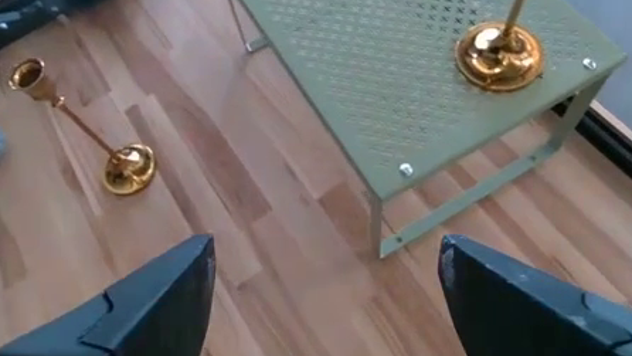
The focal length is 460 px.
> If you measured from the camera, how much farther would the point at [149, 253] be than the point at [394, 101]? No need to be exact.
5in
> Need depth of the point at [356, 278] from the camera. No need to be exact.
19in
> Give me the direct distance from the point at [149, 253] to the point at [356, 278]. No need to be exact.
9in
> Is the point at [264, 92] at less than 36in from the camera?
yes
